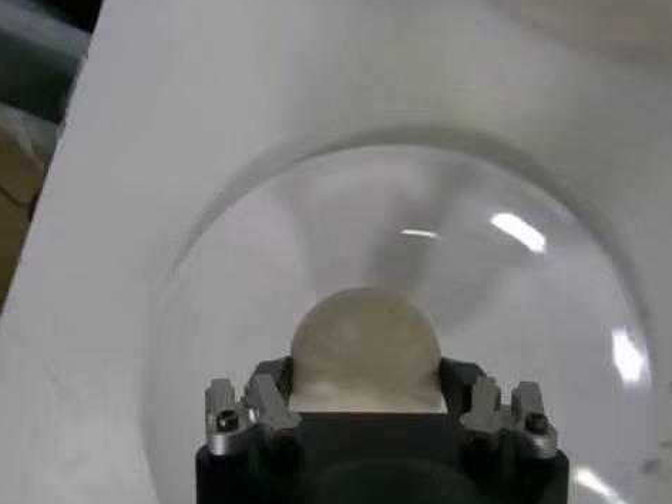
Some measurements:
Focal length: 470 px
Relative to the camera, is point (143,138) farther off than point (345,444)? Yes
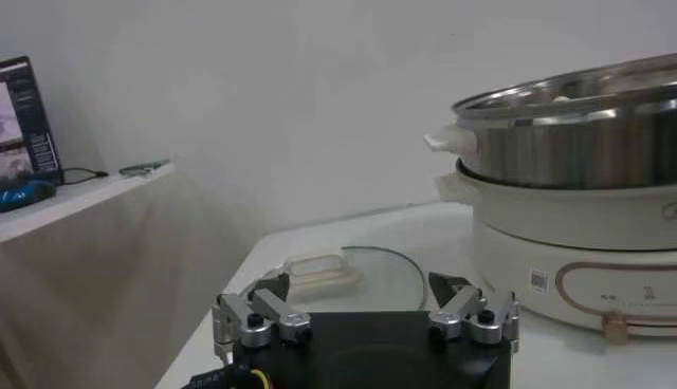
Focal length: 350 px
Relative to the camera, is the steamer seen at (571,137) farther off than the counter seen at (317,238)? No
